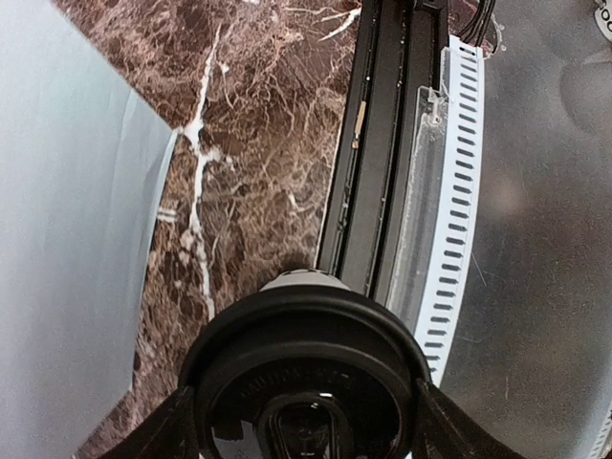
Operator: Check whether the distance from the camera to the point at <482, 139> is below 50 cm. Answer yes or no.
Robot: Yes
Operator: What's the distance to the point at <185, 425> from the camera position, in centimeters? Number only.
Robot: 8.2
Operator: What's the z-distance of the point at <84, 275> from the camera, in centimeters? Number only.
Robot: 13.2
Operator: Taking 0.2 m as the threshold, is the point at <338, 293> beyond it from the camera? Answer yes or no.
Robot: No
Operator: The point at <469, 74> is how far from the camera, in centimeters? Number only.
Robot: 25.4
